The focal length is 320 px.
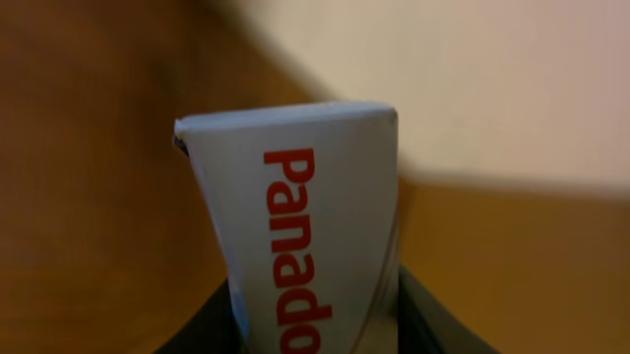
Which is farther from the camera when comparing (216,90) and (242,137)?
(216,90)

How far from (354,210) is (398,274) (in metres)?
0.02

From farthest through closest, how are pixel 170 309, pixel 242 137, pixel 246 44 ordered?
pixel 246 44 > pixel 170 309 > pixel 242 137

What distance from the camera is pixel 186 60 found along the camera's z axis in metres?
0.29

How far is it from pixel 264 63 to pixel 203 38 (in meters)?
0.08

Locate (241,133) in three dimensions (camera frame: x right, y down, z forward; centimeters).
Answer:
(-1.4, -0.9, 6.6)

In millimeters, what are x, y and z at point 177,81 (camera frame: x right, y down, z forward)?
(-123, -86, 290)

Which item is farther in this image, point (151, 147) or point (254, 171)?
point (151, 147)

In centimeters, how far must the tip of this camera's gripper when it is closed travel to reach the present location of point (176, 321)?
27.7

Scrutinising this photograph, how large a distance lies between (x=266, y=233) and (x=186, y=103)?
26.5 cm

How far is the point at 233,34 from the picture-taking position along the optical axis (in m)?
0.33

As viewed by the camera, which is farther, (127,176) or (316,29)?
(316,29)

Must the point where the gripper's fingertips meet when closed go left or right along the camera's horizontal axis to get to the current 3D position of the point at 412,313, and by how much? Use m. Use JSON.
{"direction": "right", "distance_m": 0.023}

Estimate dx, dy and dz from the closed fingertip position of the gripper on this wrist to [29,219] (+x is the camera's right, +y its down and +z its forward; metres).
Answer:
(-0.197, -0.004, 0.126)

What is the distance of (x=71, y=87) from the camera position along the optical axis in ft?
0.76

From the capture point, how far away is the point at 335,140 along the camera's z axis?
0.07m

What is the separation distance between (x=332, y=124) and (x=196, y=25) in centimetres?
28.8

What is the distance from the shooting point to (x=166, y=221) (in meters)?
0.30

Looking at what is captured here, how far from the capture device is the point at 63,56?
0.741ft

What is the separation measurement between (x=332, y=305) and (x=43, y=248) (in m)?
0.25

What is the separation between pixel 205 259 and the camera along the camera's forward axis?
1.084ft

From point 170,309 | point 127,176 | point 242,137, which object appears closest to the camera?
point 242,137

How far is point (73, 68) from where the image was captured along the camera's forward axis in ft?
0.76

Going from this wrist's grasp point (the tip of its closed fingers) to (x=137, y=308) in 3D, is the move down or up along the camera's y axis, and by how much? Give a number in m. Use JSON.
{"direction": "down", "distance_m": 0.084}

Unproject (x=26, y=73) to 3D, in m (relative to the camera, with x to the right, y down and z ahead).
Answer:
(-0.191, -0.069, 0.212)

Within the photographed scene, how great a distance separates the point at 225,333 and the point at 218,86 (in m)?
0.29

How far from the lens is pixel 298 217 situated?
6.9 centimetres
